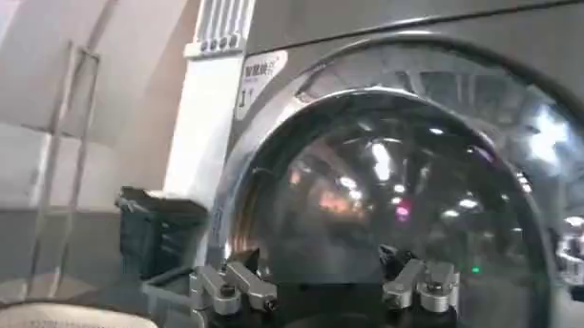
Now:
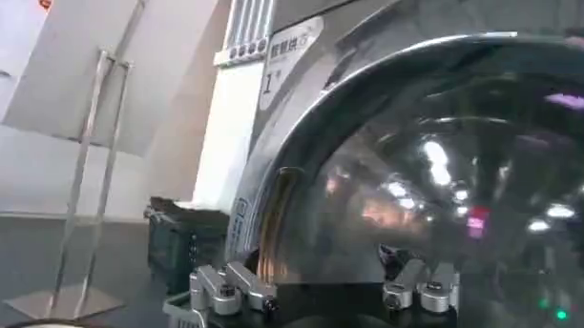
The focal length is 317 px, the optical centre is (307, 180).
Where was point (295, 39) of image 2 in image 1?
[265, 65]
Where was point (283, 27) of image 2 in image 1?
[256, 52]
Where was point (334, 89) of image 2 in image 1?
[293, 113]
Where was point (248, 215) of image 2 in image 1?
[226, 207]
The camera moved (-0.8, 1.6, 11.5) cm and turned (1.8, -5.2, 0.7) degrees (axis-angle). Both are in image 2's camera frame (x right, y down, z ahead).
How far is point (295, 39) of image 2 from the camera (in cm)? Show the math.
In image 1: (265, 65)
Lens distortion: small
With the camera's turn undone = (265, 65) rotated by (-1.8, 5.2, -0.7) degrees = (293, 77)
Disparity in y = 77 − 39 = 38 px
Pixels from centre = 77 − 180 = -103 px
Depth = (focal length × move down − pixels from centre × move ahead) / disparity = (317 × 1.6 − (-103) × 11.5) / 38 = (507.2 − (-1184.5)) / 38 = 1691.7 / 38 = 44.5 cm
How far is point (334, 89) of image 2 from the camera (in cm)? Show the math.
In image 1: (293, 113)
Lens distortion: small
With the camera's turn undone = (293, 113) rotated by (-1.8, 5.2, -0.7) degrees = (321, 123)
Disparity in y = 123 − 89 = 34 px
Pixels from centre = 123 − 180 = -57 px
Depth = (focal length × move down − pixels from centre × move ahead) / disparity = (317 × 1.6 − (-57) × 11.5) / 34 = (507.2 − (-655.5)) / 34 = 1162.7 / 34 = 34.2 cm
